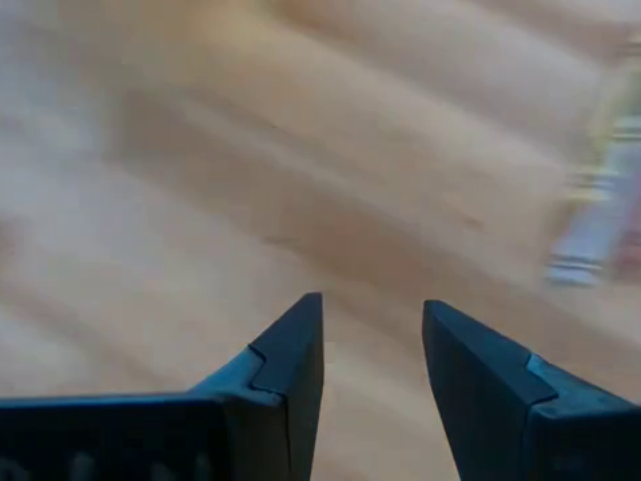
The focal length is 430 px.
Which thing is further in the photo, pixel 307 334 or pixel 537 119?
pixel 537 119

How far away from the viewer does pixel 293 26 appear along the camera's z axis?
196 millimetres

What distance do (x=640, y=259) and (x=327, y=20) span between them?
17.8 centimetres

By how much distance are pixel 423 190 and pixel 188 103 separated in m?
0.115

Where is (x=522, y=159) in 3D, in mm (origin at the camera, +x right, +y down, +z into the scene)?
(91, -36, 190)

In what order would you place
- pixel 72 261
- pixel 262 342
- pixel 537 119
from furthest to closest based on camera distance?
pixel 72 261 → pixel 537 119 → pixel 262 342

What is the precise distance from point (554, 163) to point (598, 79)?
0.042 meters

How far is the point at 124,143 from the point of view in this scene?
206mm

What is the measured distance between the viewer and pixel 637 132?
185mm

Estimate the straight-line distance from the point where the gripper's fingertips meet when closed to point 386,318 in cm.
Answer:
9.4

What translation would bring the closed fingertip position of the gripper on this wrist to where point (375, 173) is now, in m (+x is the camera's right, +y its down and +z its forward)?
(0.009, -0.049, 0.088)

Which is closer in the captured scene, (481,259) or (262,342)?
(262,342)

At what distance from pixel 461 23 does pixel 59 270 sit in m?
0.219

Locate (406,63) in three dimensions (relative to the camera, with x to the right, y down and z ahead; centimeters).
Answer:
(3.9, -8.0, 19.3)

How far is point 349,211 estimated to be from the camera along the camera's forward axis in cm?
19.8

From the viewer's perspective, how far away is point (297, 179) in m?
0.200

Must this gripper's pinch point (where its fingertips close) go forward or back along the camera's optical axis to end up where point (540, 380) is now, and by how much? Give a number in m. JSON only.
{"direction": "back", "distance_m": 0.044}

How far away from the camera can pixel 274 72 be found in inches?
7.79

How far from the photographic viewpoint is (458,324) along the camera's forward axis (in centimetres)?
8.8

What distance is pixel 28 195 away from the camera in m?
0.211

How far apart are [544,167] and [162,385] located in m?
0.205

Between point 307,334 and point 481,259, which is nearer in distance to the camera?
point 307,334

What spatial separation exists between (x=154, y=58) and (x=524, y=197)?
0.180 metres

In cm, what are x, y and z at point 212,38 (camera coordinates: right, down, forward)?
(-4.9, -9.2, 19.9)

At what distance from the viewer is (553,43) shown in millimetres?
186

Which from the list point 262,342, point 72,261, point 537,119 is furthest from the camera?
point 72,261

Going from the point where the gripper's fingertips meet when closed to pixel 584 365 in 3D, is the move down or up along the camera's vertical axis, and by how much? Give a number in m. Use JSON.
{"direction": "down", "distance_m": 0.039}
